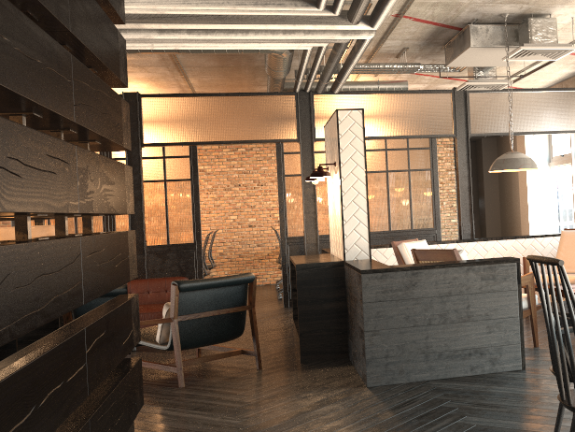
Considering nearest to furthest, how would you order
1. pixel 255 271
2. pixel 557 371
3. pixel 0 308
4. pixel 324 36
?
pixel 0 308 → pixel 557 371 → pixel 324 36 → pixel 255 271

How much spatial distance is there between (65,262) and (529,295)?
13.7ft

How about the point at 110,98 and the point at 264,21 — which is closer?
the point at 110,98

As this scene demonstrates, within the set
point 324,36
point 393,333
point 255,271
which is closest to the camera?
point 393,333

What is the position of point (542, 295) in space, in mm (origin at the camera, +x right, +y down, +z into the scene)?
(990, 312, 2915)

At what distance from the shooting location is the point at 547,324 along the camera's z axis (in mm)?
2916

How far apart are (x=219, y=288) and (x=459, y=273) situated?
199 cm

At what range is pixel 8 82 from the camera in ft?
8.83

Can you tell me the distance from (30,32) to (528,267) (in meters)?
6.33

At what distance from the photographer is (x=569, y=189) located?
12.6 m

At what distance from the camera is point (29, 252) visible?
2.82m

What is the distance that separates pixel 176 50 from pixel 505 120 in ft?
14.6

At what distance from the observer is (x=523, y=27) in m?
7.47

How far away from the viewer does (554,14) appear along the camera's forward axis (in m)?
7.35

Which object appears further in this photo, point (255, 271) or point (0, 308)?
point (255, 271)

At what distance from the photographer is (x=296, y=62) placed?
972 cm

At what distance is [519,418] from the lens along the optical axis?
4306 mm

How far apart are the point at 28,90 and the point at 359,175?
13.3ft

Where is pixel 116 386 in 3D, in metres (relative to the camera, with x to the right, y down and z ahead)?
(-0.82, 0.86, 4.23)

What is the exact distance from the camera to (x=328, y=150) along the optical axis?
25.2ft

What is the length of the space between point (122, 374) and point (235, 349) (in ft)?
7.63

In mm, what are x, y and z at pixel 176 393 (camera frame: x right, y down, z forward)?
(-753, 1275, 5967)

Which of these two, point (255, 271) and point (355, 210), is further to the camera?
point (255, 271)
